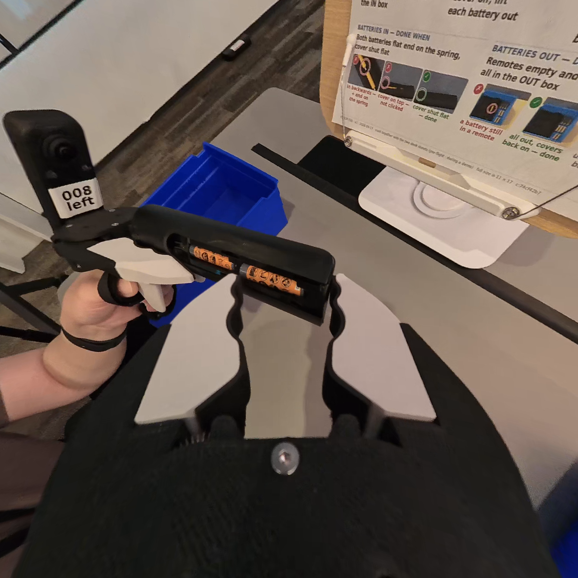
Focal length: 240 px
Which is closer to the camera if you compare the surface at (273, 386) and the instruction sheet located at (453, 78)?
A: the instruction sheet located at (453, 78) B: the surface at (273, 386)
A
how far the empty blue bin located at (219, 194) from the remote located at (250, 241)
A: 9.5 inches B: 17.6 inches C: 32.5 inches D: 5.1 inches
B
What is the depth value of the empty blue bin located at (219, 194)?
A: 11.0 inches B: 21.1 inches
B
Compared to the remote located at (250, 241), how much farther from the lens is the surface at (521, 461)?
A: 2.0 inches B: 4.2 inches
B
